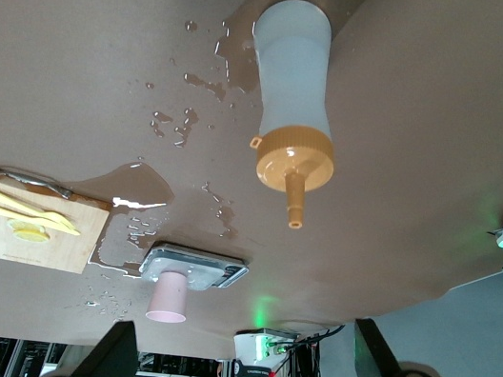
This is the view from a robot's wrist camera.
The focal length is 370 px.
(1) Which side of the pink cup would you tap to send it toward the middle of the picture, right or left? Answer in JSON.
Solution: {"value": "left"}
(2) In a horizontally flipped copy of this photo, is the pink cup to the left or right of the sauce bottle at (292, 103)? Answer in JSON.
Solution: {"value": "right"}
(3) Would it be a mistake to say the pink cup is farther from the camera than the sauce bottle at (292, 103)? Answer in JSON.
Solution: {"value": "no"}
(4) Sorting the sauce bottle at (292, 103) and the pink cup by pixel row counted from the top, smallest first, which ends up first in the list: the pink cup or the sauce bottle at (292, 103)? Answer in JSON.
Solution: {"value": "the sauce bottle"}
